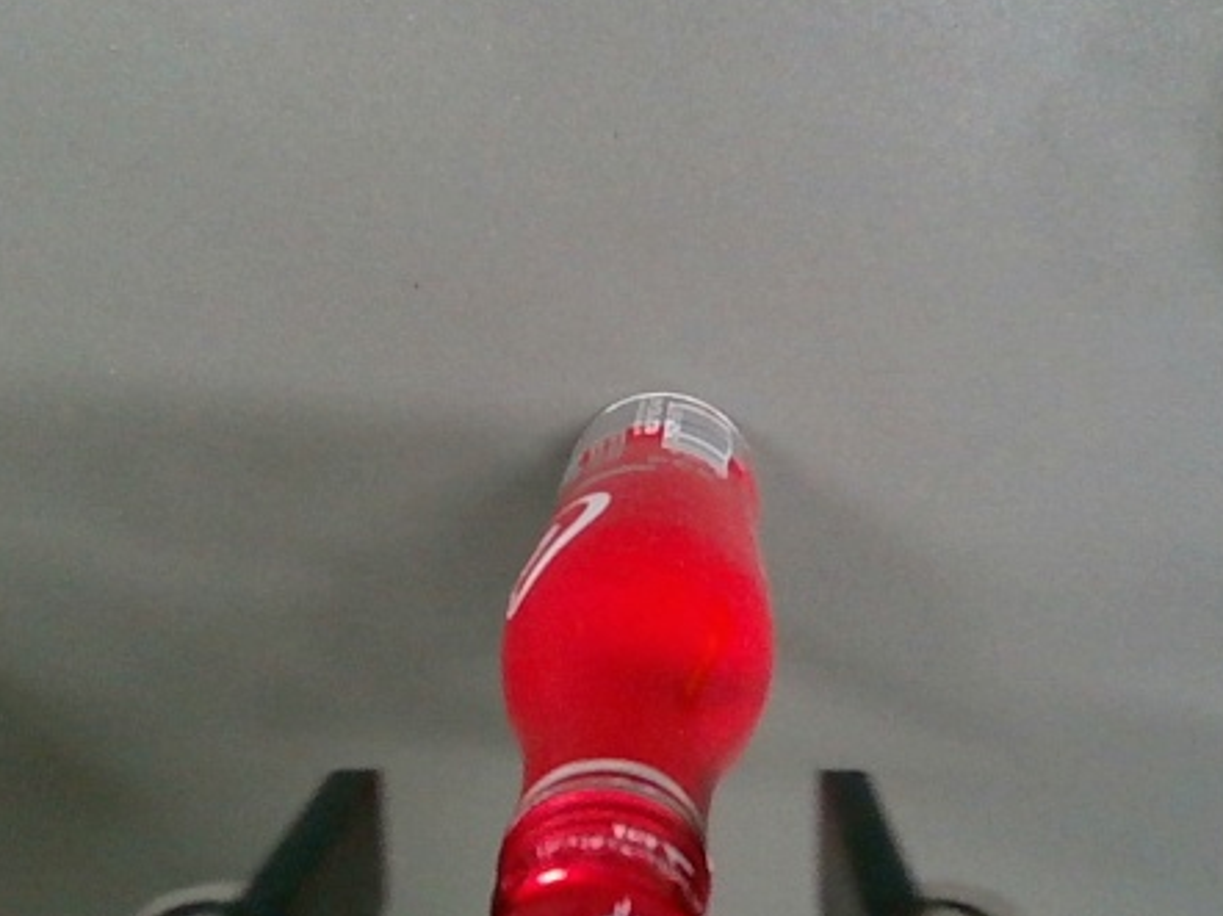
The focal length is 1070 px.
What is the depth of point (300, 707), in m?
0.325
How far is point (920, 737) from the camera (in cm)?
32.3
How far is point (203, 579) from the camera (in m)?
0.315
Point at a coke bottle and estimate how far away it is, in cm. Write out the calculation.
Pixel: (637, 682)
Opposite edges: (507, 707), (758, 718)
Apparent size = sqrt((758 - 507)^2 + (718 - 707)^2) = 251 px
True size ≈ 4.1 cm
Depth = focal length * true size / apparent size = 1070 * 4.1 / 251 = 17.5 cm
